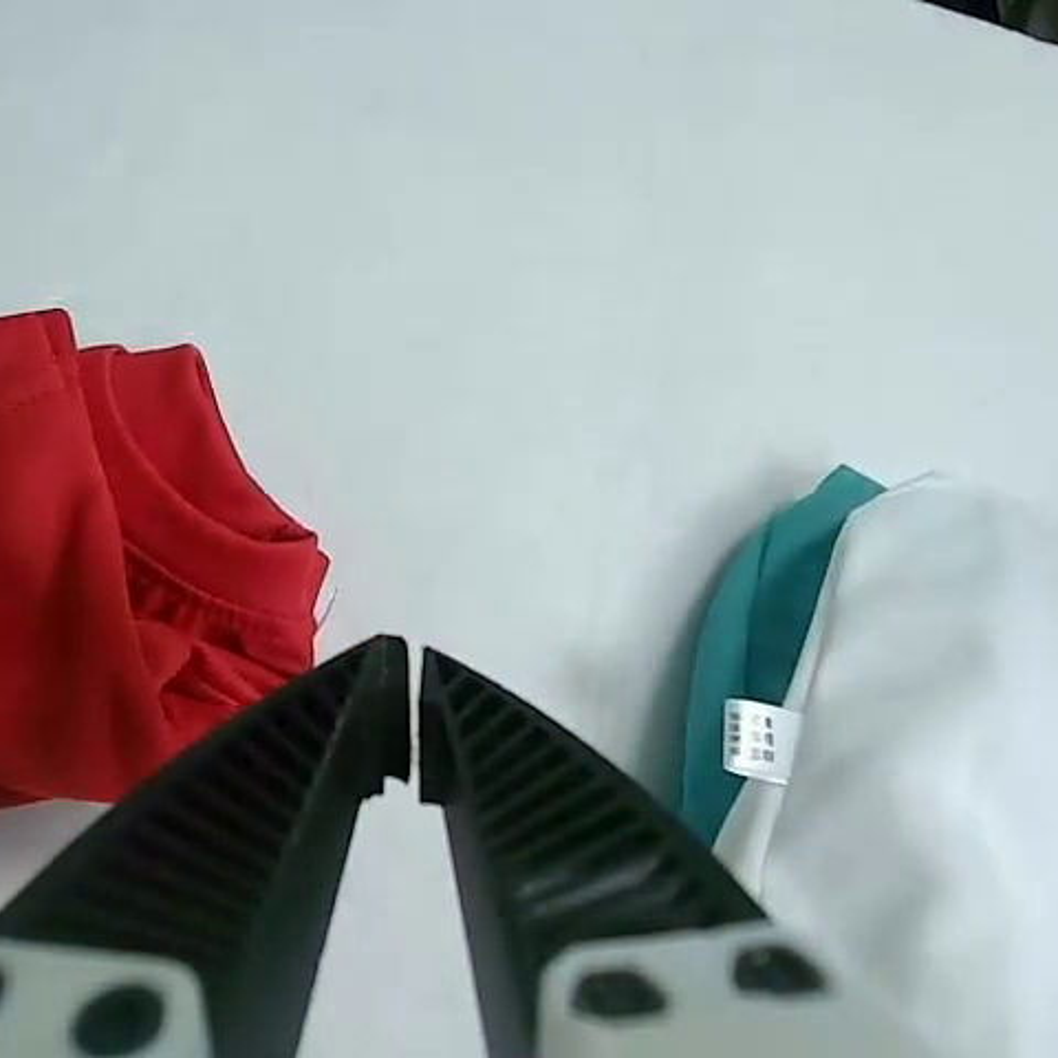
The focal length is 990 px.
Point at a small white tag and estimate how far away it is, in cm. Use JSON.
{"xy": [750, 739], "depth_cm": 19.1}
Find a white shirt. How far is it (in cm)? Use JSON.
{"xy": [970, 730], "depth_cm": 19.4}
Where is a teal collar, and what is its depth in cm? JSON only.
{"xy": [750, 640], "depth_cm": 23.0}
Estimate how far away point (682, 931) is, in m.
0.083
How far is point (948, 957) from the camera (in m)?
0.175
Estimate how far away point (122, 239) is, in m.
0.251
